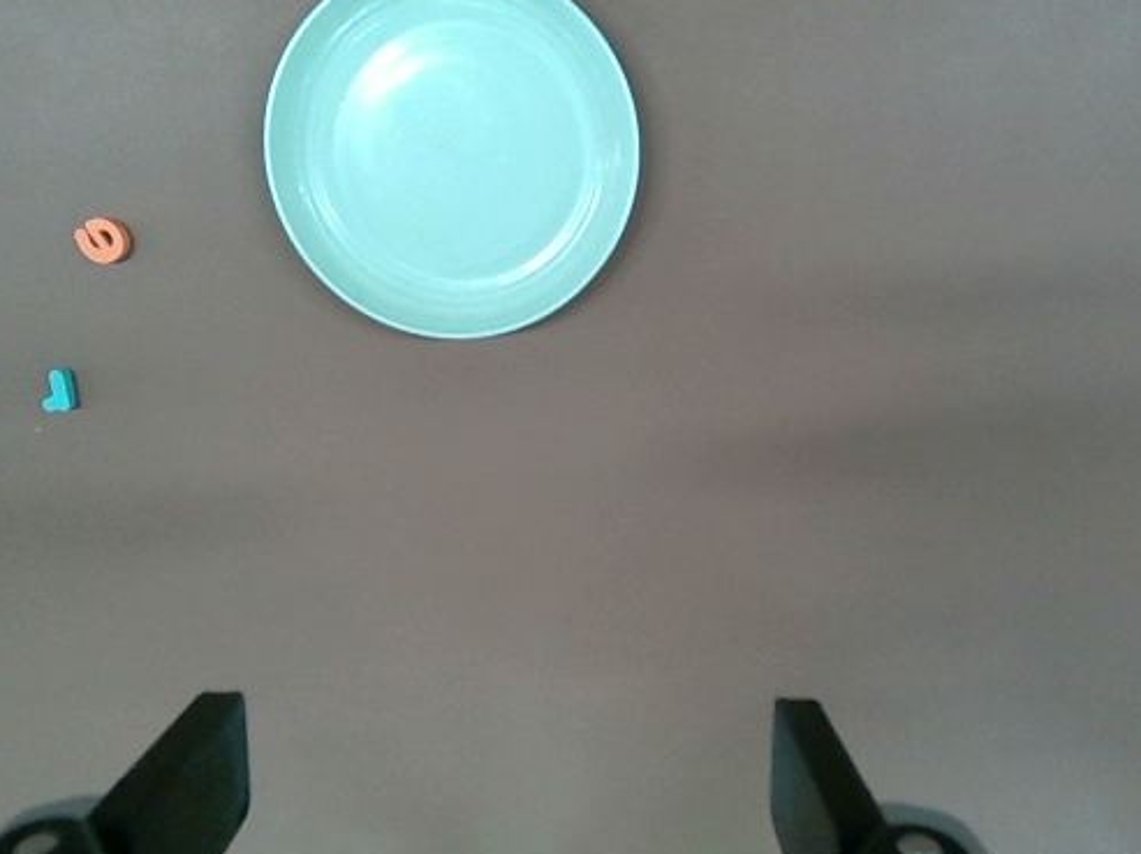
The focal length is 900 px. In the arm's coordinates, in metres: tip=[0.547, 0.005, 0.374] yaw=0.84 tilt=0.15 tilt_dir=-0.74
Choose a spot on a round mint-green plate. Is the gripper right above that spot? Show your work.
Round mint-green plate: pixel (450, 123)
Going straight down, the gripper lands at: (552, 324)
Error right in the picture ~ -0.053 m
Error up in the picture ~ 0.114 m
Picture right, in the arm's axes = (cos(yaw), sin(yaw)) = (cos(0.84), sin(0.84)) = (0.667, 0.745)
Picture up, in the arm's axes = (-sin(yaw), cos(yaw)) = (-0.745, 0.667)
Move = error right * picture right + error up * picture up = -0.053 * (0.667, 0.745) + 0.114 * (-0.745, 0.667) = (-0.120, 0.037) m
New position = tip + move = (0.547, 0.005) + (-0.120, 0.037) = (0.427, 0.042) m
Distance to move = sqrt((-0.120)**2 + 0.037**2) = 0.126 m
Lined up (within 0.02 m)? 0.126 >= 0.02, so no
